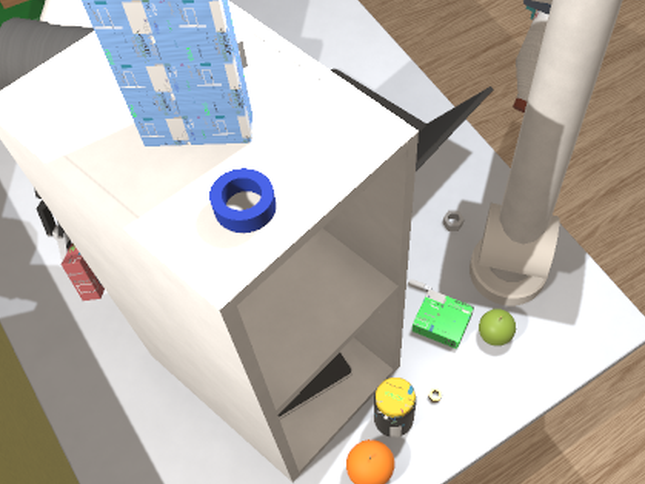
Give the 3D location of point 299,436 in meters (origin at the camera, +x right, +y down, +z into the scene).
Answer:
(-0.034, 0.288, 1.064)

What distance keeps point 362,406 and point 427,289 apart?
8.92 inches

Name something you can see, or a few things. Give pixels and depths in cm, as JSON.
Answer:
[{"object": "box", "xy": [442, 319], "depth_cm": 113.5}, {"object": "jar", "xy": [394, 407], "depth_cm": 98.5}]

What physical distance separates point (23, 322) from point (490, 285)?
2.441 feet

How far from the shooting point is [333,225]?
90.1cm

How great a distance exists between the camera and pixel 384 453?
99.7 centimetres

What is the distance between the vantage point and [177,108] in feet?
2.033

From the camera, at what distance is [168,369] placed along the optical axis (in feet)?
3.713

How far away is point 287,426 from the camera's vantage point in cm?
107.4

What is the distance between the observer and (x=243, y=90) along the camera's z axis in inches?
24.75

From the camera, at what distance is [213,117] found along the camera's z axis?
62.9cm

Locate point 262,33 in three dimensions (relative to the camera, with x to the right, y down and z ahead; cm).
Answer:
(-5.5, -19.9, 72.7)

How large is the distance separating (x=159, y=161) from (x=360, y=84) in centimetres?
84.3

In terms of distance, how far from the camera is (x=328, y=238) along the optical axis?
3.027 ft
